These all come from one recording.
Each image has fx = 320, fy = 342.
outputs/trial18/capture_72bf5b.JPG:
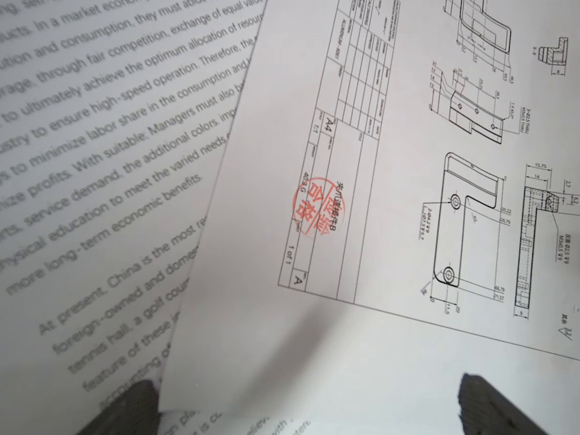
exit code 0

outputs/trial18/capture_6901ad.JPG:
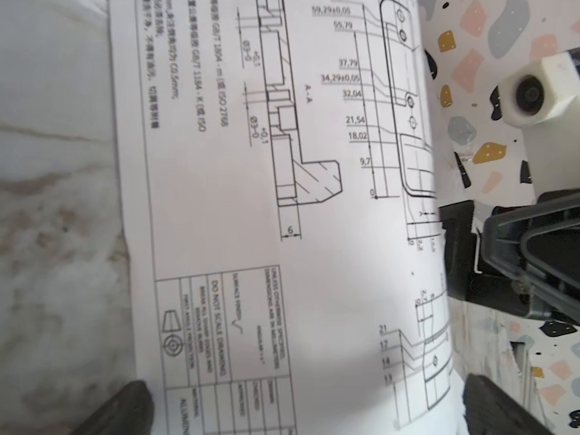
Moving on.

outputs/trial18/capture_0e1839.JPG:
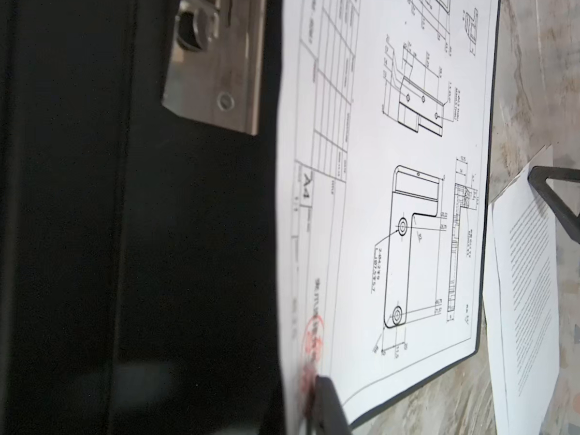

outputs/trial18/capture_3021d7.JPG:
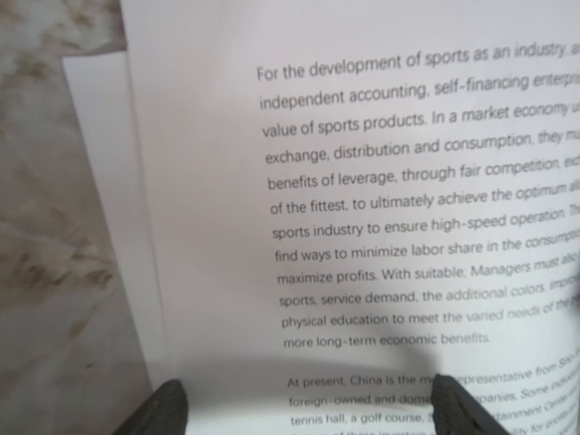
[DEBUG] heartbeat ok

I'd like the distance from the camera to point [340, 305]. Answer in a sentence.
Point [340, 305] lies at roughly 3.8 inches from the camera.

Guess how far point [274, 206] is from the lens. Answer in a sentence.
The camera's distance to point [274, 206] comes out to 3.6 inches.

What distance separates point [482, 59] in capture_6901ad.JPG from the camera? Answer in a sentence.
Looking through the camera, point [482, 59] in capture_6901ad.JPG is about 14.7 inches away.

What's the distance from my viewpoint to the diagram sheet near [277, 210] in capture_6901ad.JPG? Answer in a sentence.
The depth at the diagram sheet near [277, 210] in capture_6901ad.JPG is 4.3 inches.

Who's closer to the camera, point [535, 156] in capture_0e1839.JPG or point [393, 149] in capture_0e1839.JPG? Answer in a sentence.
Comparing point [535, 156] in capture_0e1839.JPG and point [393, 149] in capture_0e1839.JPG, the smaller distance from the camera belongs to point [393, 149] in capture_0e1839.JPG.

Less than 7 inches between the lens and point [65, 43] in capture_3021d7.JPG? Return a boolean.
true

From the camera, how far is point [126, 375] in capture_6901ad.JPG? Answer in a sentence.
Relative to the camera, point [126, 375] in capture_6901ad.JPG sits at a depth of 3.9 inches.

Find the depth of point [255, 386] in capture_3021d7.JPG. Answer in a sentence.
Seen from the camera, point [255, 386] in capture_3021d7.JPG lies at a depth of 4.0 inches.

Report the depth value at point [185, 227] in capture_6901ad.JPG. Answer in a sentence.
The camera is separated from point [185, 227] in capture_6901ad.JPG by 4.2 inches.

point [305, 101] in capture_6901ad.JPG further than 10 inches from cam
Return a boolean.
false

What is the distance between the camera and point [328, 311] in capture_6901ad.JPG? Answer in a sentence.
The depth at point [328, 311] in capture_6901ad.JPG is 4.3 inches.

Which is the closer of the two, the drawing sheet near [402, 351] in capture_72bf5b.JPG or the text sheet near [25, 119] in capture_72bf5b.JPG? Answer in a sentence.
Between the text sheet near [25, 119] in capture_72bf5b.JPG and the drawing sheet near [402, 351] in capture_72bf5b.JPG, the nearer to the camera turns out to be the text sheet.

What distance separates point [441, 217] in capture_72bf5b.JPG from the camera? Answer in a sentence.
Looking through the camera, point [441, 217] in capture_72bf5b.JPG is about 6.0 inches away.

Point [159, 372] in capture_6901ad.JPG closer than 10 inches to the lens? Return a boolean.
true

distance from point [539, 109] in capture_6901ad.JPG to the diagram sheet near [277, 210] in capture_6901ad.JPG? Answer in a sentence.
The vector from point [539, 109] in capture_6901ad.JPG to the diagram sheet near [277, 210] in capture_6901ad.JPG has a length of 6.5 inches.

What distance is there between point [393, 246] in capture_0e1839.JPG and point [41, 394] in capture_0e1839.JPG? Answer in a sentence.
Going straight from point [393, 246] in capture_0e1839.JPG to point [41, 394] in capture_0e1839.JPG covers 4.8 inches.

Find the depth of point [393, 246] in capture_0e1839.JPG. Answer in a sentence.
The distance between the lens and point [393, 246] in capture_0e1839.JPG is 5.6 inches.

